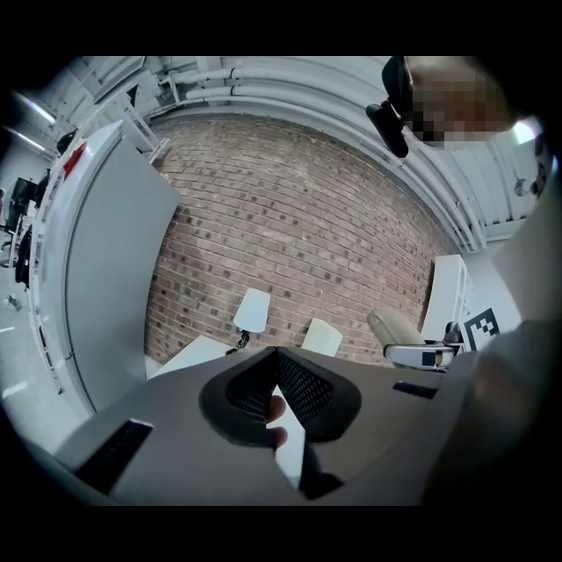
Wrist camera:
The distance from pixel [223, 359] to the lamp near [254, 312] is 20.0 inches.
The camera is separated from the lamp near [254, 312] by 22.6 inches.
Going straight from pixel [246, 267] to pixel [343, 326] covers 28.4 inches.
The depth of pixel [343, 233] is 30.9 inches.
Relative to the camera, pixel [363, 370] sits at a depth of 2.5 inches.
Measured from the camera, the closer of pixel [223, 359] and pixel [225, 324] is pixel [223, 359].
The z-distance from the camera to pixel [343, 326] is 31.5 inches.
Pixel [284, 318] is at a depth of 29.8 inches.
